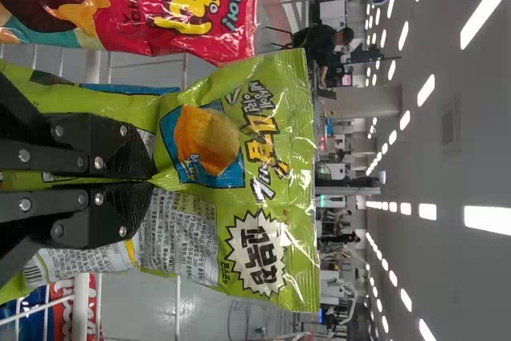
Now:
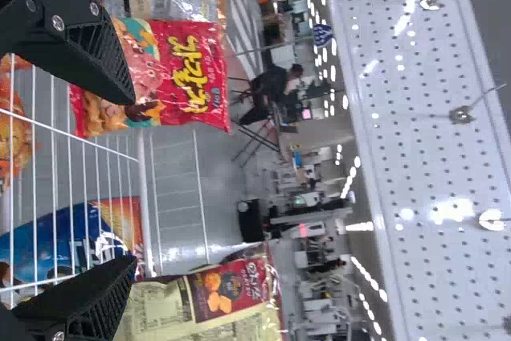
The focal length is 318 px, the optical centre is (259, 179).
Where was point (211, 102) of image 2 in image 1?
[220, 16]
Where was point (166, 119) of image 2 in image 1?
[116, 37]
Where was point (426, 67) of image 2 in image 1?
out of view
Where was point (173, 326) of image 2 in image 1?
out of view
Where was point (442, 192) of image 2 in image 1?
out of view
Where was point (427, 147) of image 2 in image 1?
out of view
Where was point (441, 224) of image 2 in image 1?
out of view
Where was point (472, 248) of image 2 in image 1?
out of view
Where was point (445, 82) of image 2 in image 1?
out of view
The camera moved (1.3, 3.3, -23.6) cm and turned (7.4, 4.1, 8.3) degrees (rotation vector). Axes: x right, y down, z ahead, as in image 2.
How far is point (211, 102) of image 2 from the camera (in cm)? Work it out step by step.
In image 1: (220, 16)
Lens distortion: small
Corrected for the turn = (220, 16) rotated by (-7.4, -4.1, -8.3) degrees = (180, 71)
Disparity in x = 180 - 211 = -31 px
Pixels from centre = 180 - 259 = -79 px
Depth = (focal length * move right - pixels from centre * move ahead) / disparity = (318 * 1.3 - (-79) * (-23.6)) / (-31) = (413.4 - 1864.4) / (-31) = -1451 / (-31) = 46.8 cm
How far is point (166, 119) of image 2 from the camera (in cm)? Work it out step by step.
In image 1: (116, 37)
Lens distortion: small
Corrected for the turn = (116, 37) rotated by (-7.4, -4.1, -8.3) degrees = (79, 103)
Disparity in x = 79 - 166 = -87 px
Pixels from centre = 79 - 259 = -180 px
Depth = (focal length * move right - pixels from centre * move ahead) / disparity = (318 * 1.3 - (-180) * (-23.6)) / (-87) = (413.4 - 4248) / (-87) = -3834.6 / (-87) = 44.1 cm
